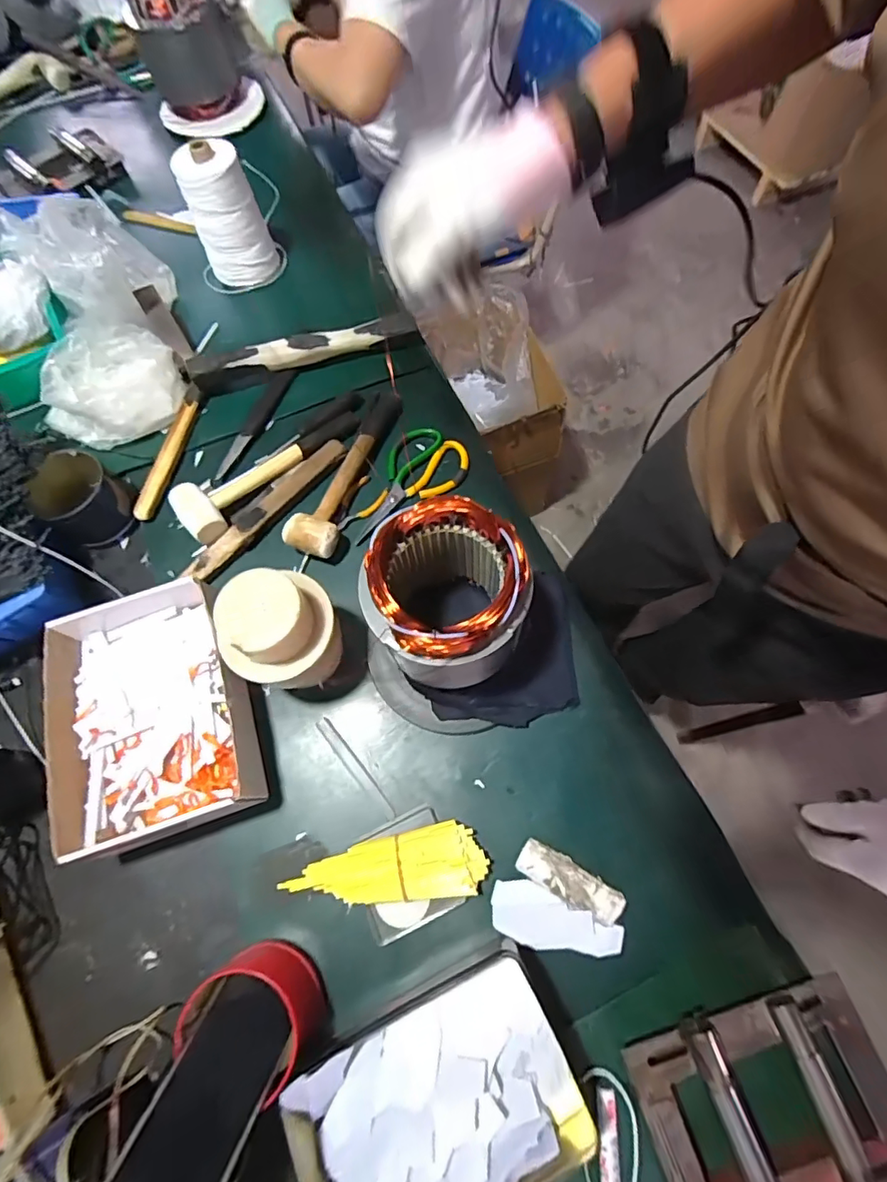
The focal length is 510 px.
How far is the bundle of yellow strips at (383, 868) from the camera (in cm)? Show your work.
Edge pixels: (278, 884), (490, 863)
Real size ≈ 20.6 cm
Size in pixels = √((490 − 278)² + (884 − 863)²) = 213 px
Distance = focal length × real size / size in pixels = 510 × 20.6 / 213 = 49.3 cm
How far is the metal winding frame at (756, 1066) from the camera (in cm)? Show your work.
Edge pixels: (626, 1071), (886, 1072)
Real size ≈ 20.8 cm
Size in pixels = √((886 − 626)² + (1072 − 1071)²) = 260 px
Distance = focal length × real size / size in pixels = 510 × 20.8 / 260 = 40.8 cm
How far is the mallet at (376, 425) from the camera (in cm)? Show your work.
Edge pixels: (383, 393), (307, 556)
Real size ≈ 23.0 cm
Size in pixels = √((383 − 307)² + (556 − 393)²) = 180 px
Distance = focal length × real size / size in pixels = 510 × 23.0 / 180 = 65.2 cm
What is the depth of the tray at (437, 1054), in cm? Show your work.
Edge pixels: (280, 1116), (593, 1118)
Real size ≈ 24.9 cm
Size in pixels = √((593 − 280)² + (1118 − 1116)²) = 313 px
Distance = focal length × real size / size in pixels = 510 × 24.9 / 313 = 40.6 cm
